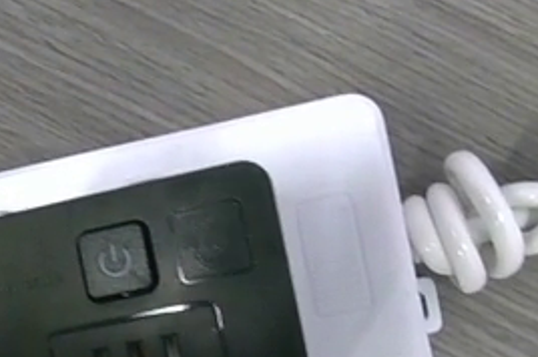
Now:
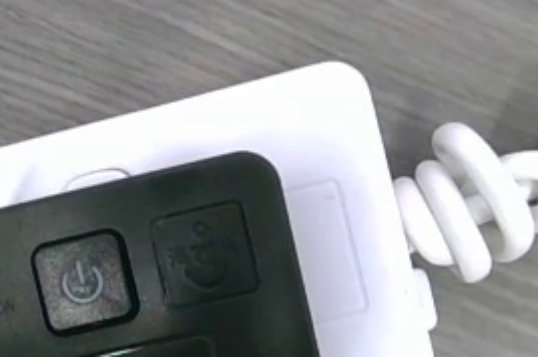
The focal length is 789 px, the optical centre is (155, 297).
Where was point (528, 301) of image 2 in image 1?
[524, 332]
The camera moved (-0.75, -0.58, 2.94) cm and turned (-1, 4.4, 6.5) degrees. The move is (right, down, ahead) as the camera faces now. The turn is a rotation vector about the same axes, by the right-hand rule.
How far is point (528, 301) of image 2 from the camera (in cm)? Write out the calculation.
Match in image 1: (524, 332)
Lens distortion: small
Corrected for the turn = (524, 332) rotated by (1, -4.4, -6.5) degrees = (453, 280)
Shift in x = 453 − 528 = -75 px
Pixels from centre = 453 − 155 = 298 px
Depth = (focal length × move right − pixels from centre × move ahead) ÷ shift = (789 × (-0.75) − 298 × 2.94) ÷ (-75) = (-591.75 − 876.12) ÷ (-75) = -1467.87 ÷ (-75) = 19.6 cm
